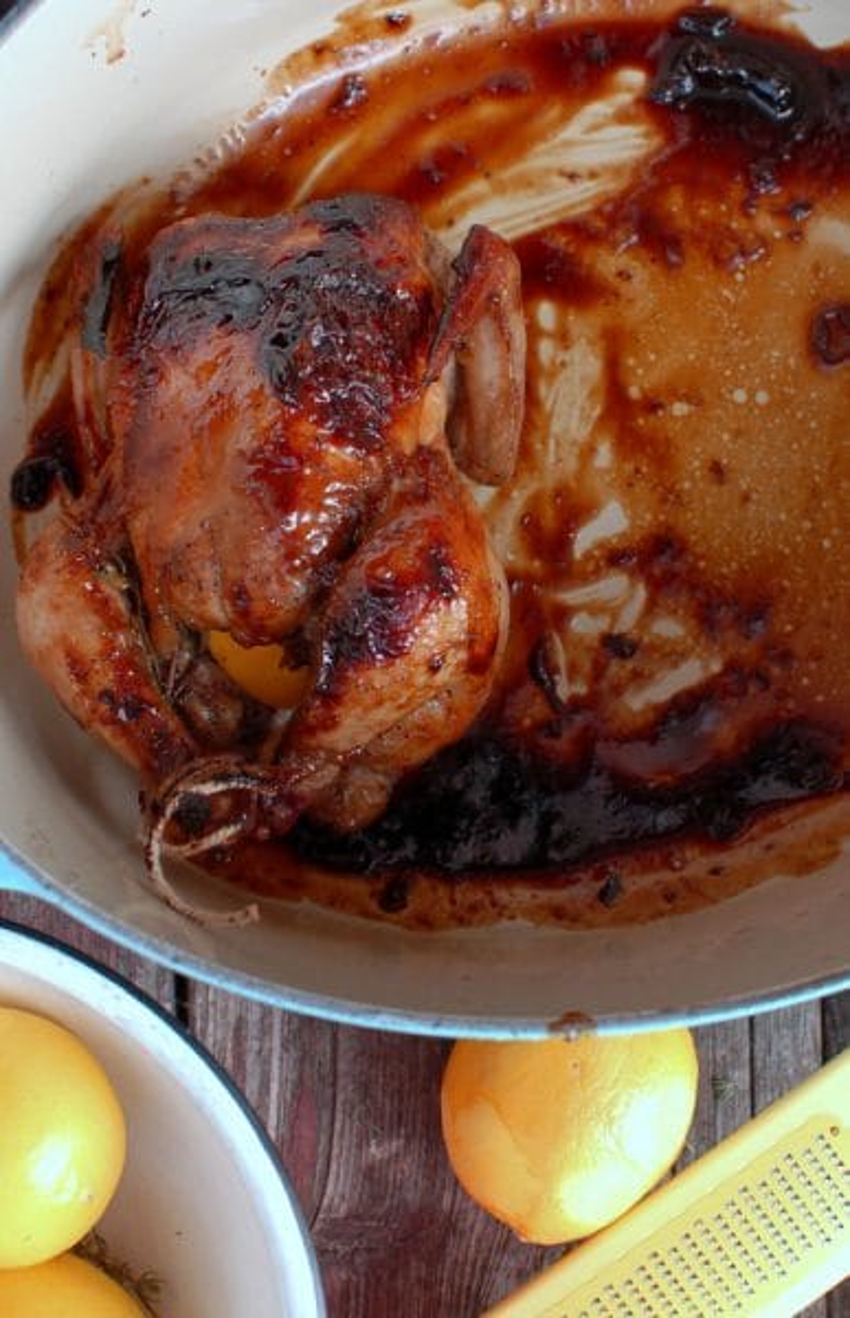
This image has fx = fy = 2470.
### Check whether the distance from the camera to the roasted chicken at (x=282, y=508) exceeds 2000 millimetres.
No

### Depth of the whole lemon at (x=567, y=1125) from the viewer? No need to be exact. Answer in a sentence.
The distance between the lens and the whole lemon at (x=567, y=1125) is 637 millimetres.

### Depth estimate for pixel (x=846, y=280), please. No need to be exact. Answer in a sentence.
Pixel (x=846, y=280) appears at a camera distance of 710 millimetres.

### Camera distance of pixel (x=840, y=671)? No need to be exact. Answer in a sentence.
The range from the camera to pixel (x=840, y=671) is 699 millimetres.

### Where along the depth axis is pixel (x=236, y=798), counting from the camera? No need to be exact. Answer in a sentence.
In camera coordinates, pixel (x=236, y=798) has a depth of 630 millimetres.

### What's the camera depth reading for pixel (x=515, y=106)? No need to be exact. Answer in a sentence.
Along the camera's viewing axis, pixel (x=515, y=106) is 714 millimetres out.

